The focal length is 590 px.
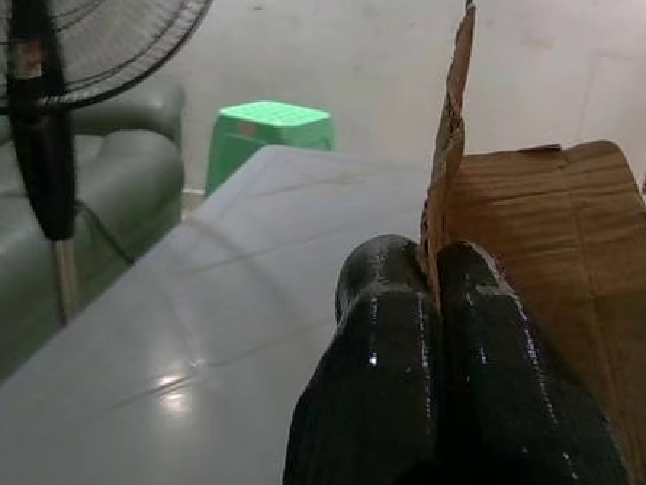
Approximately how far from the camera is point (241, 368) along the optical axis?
348 mm

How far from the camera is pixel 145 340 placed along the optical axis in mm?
370

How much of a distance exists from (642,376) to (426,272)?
0.218 feet

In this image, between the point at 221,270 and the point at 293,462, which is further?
the point at 221,270

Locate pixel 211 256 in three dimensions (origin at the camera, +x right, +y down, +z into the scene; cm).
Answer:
(-8.8, 1.1, 47.8)

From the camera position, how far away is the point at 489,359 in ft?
0.211

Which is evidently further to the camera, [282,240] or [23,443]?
[282,240]

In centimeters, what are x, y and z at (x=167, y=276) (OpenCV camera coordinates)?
(-11.3, 2.5, 44.5)

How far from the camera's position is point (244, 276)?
0.451 metres

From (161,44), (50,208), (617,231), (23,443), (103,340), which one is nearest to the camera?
(617,231)

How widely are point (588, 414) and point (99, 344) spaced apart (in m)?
0.344

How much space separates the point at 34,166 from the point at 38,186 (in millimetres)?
26

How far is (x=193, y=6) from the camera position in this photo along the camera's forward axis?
1.856ft

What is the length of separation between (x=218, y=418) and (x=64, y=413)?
2.94 inches

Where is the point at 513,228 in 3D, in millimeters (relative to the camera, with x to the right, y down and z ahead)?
(49, -3, 148)

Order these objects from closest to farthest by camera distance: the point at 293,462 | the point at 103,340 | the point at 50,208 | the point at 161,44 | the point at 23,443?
the point at 293,462, the point at 23,443, the point at 103,340, the point at 161,44, the point at 50,208

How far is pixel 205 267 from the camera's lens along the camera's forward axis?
46.0cm

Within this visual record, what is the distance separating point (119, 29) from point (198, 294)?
321 mm

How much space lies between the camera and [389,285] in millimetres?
78

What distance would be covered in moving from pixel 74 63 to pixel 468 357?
0.648 meters

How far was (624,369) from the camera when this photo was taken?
12.1cm

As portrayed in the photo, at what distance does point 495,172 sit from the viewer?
0.537 ft
